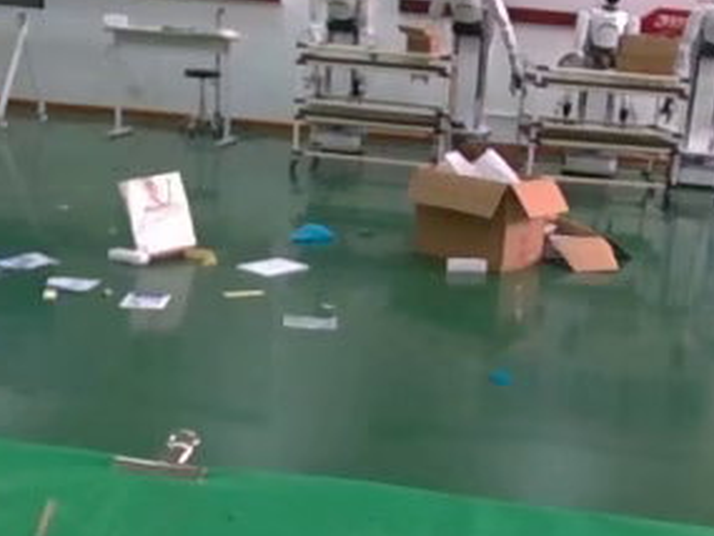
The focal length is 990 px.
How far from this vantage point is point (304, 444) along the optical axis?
8.898ft

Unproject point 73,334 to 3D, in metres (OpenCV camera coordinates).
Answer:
(-0.947, 0.230, 3.406)

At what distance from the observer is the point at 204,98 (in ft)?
20.50

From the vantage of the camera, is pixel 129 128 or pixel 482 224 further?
pixel 129 128

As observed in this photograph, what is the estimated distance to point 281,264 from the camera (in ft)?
14.01

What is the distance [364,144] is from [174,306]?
257.2 cm

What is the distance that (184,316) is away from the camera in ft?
11.99

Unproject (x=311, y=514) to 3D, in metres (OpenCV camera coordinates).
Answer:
(-0.033, 0.182, 0.717)

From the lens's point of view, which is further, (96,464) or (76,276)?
(76,276)

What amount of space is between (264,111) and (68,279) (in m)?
2.60

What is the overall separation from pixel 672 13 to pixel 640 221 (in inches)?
50.52

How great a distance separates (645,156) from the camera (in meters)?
5.63

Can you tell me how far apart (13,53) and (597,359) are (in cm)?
448.6

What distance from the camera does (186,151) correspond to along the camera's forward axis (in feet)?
20.46

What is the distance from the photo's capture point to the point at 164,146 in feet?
20.65

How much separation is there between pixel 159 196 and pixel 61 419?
63.50 inches

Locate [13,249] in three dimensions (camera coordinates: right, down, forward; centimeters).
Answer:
(-141.1, -6.8, 423.3)

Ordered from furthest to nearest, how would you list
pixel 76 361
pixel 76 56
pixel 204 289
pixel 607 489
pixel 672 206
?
1. pixel 76 56
2. pixel 672 206
3. pixel 204 289
4. pixel 76 361
5. pixel 607 489

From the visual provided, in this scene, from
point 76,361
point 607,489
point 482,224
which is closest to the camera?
point 607,489

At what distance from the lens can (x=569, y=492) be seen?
251.8cm

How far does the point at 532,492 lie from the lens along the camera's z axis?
2.51 metres

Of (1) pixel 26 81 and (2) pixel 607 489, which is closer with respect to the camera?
(2) pixel 607 489

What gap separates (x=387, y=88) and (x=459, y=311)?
7.917ft
